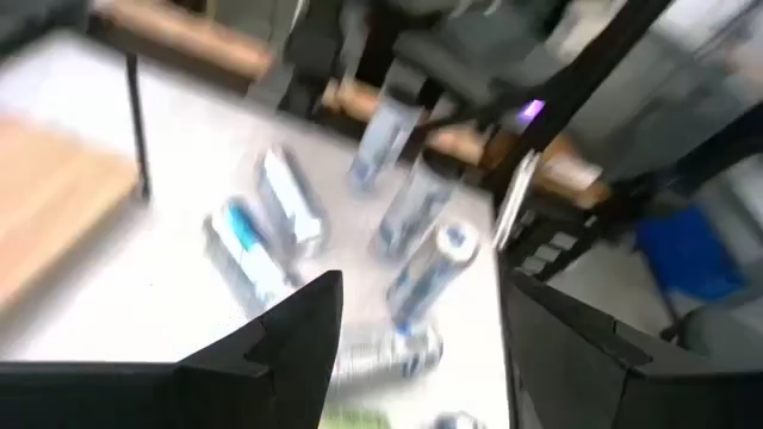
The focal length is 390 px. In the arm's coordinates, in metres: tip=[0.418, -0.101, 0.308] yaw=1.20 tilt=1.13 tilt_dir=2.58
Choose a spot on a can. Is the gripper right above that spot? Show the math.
Can: at (441, 260)
Going straight down, the gripper lands: below the picture
Gap right in the picture: about 0.128 m
Gap up in the picture: about 0.178 m
Picture right, in the arm's axes = (cos(yaw), sin(yaw)) = (cos(1.20), sin(1.20)) = (0.362, 0.932)
Picture up, in the arm's axes = (-sin(yaw), cos(yaw)) = (-0.932, 0.362)
Move = gap right * picture right + gap up * picture up = 0.128 * (0.362, 0.932) + 0.178 * (-0.932, 0.362) = (-0.120, 0.184) m
Goal = tip + move = (0.418, -0.101) + (-0.120, 0.184) = (0.298, 0.083) m
Distance to move = sqrt((-0.120)^2 + 0.184^2) = 0.220 m
Lined up (within 0.02 m)? 0.220 >= 0.02, so no
